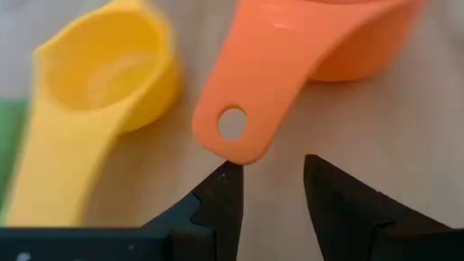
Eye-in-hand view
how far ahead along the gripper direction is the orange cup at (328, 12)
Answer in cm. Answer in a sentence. Projected onto the approach axis, the distance from the fingertips to the orange cup at (328, 12) comes to 0.9 cm.
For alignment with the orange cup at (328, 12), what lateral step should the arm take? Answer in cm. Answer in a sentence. The lateral shift required before the jaws line up with the orange cup at (328, 12) is 1.7 cm right.
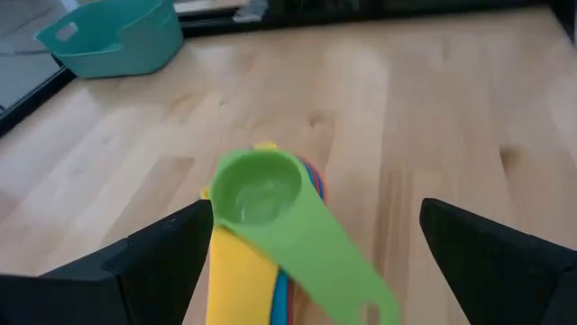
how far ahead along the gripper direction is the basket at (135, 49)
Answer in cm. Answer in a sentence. Projected onto the approach axis, the distance from the fingertips to the basket at (135, 49) comes to 36.0 cm.
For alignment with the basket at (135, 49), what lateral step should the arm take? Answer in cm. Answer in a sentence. The lateral shift required before the jaws line up with the basket at (135, 49) is 23.9 cm left.
